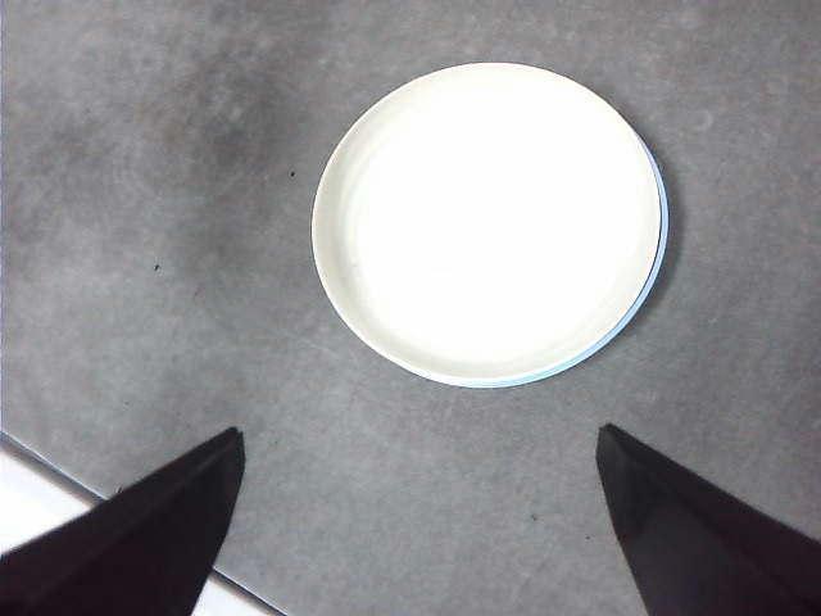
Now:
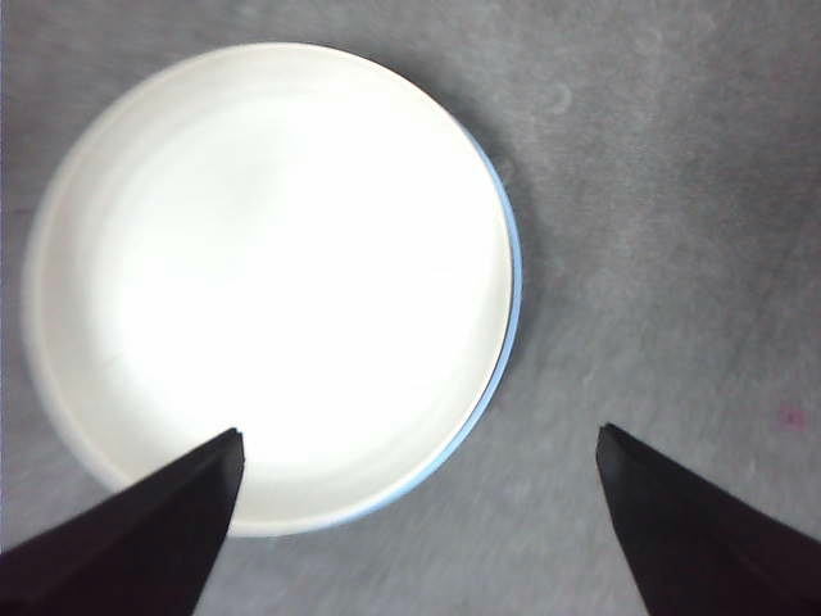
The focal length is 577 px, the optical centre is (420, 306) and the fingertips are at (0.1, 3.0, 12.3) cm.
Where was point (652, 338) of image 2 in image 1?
[767, 296]
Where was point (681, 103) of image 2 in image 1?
[802, 129]
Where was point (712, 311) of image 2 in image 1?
[817, 280]
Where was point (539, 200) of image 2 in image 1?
[681, 190]
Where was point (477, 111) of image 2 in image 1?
[637, 125]
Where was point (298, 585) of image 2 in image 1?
[464, 446]
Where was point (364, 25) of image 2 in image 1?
[555, 62]
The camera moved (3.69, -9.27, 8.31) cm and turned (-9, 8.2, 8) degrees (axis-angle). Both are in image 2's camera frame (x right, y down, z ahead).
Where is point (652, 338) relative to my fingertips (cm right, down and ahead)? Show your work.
In image 1: (767, 296)
Lens distortion: small
Without the rotation = (767, 296) rotated by (9, -8.2, -8) degrees = (658, 168)
Parallax in y = 168 - 338 = -170 px
Pixels from centre = 168 - 306 = -138 px
Depth = (focal length * move down - pixels from centre * move ahead) / parallax = (577 * (-9.27) - (-138) * 8.31) / (-170) = (-5348.79 - (-1146.78)) / (-170) = -4202.01 / (-170) = 24.7 cm
Right of the camera = (x - centre x) * depth / focal length = (652 - 420) * 24.7 / 577 = 9.9 cm
Down from the camera = (y - centre y) * depth / focal length = (338 - 306) * 24.7 / 577 = 1.4 cm
From the fingertips = (right, down, depth) - fingertips = (9.9, 1.4, 24.7) - (0.1, 3.0, 12.3) = (9.8, -1.6, 12.4) cm
Would the fingertips close on that exact spot? no
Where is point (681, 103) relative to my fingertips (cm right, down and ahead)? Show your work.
In image 1: (802, 129)
Lens distortion: small
Without the rotation = (802, 129) rotated by (9, -8.2, -8) degrees = (680, -4)
Parallax in y = -4 - 103 = -107 px
Pixels from centre = -4 - 306 = -310 px
Depth = (focal length * move down - pixels from centre * move ahead) / parallax = (577 * (-9.27) - (-310) * 8.31) / (-107) = (-5348.79 - (-2576.1)) / (-107) = -2772.69 / (-107) = 25.9 cm
Right of the camera ~ 11.6 cm
Down from the camera ~ -9.0 cm
From the fingertips = (right, down, depth) - fingertips = (11.6, -9.0, 25.9) - (0.1, 3.0, 12.3) = (11.5, -12.0, 13.6) cm
Would the fingertips close on that exact spot? no
